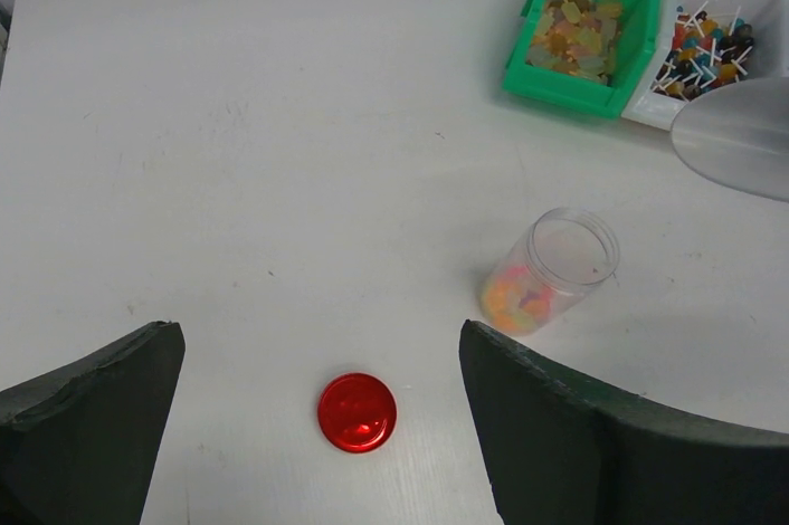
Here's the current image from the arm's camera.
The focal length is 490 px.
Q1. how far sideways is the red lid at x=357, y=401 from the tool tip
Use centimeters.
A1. Right 2.9cm

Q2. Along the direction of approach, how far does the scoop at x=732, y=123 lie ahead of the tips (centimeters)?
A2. About 13.4cm

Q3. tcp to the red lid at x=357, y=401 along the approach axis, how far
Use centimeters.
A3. About 9.3cm

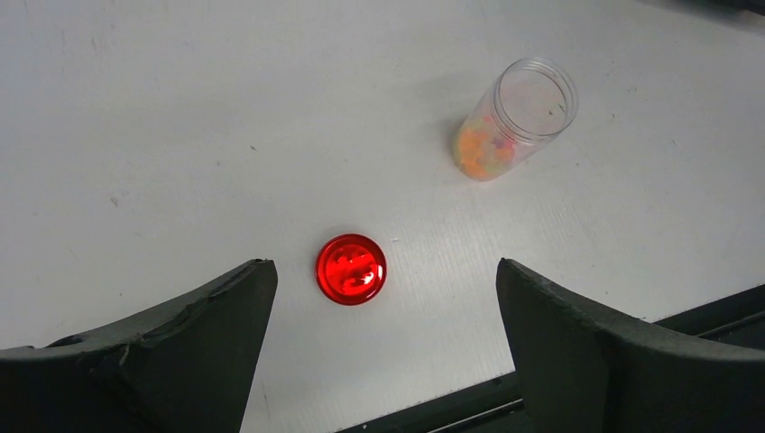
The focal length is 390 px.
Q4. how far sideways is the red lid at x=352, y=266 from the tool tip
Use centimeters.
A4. Left 3.2cm

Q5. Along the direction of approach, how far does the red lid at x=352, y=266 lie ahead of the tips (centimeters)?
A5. About 11.4cm

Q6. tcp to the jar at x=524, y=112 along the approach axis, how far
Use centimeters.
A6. About 16.2cm

